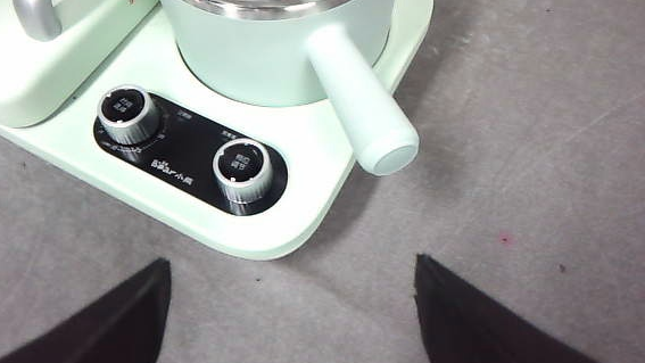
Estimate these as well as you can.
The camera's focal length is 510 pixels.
### In the approach direction, what's the distance between the fingertips and the knob @ [241, 163]? Measure in inches.
6.6

### How far should you strafe to line up with the knob @ [241, 163]? Measure in inches. Use signs: + is left.
1.1

